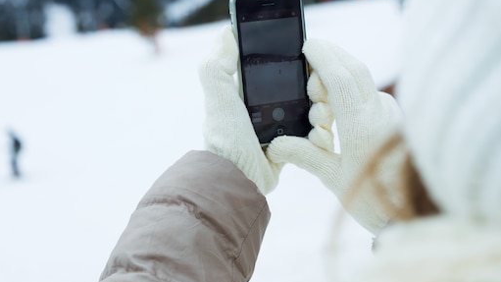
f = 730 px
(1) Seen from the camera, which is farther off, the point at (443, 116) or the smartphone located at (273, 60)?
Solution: The smartphone located at (273, 60)
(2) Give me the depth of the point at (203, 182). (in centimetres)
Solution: About 48.7 cm
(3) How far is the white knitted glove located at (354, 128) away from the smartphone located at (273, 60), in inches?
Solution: About 3.7 in
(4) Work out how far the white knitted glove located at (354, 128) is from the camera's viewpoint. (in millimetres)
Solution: About 554 mm
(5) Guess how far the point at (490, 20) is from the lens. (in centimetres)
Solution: About 29.7 cm
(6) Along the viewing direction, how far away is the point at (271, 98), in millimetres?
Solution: About 605 mm
